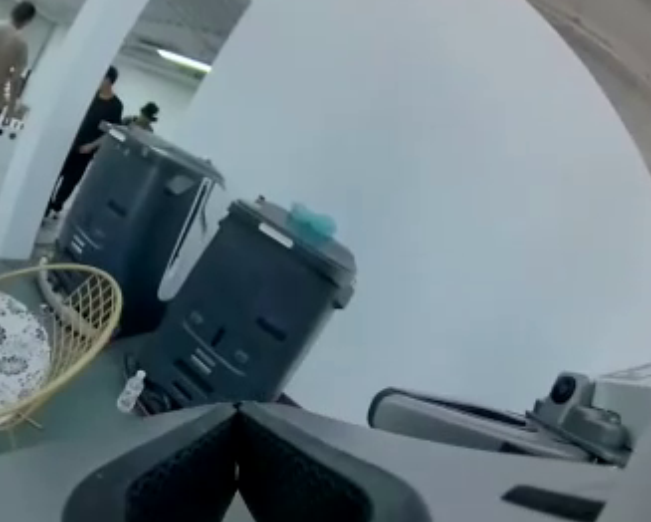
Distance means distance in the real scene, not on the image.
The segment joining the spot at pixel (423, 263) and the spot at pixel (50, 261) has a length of 2071 mm.
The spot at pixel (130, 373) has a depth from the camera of 1128 mm.
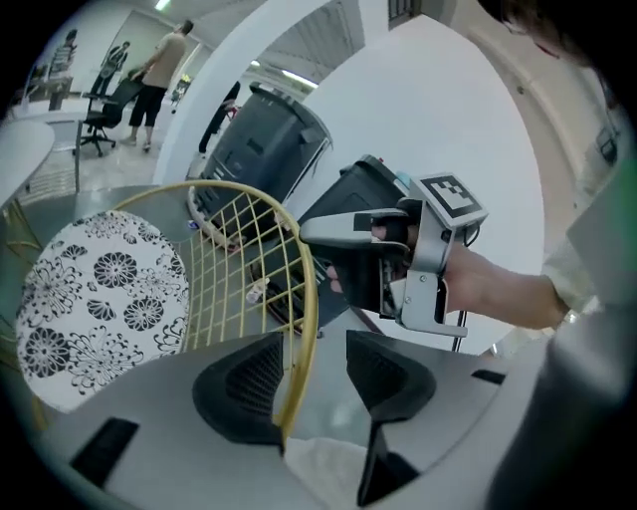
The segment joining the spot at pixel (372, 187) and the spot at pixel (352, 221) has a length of 579 mm.
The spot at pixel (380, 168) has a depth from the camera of 533 mm.
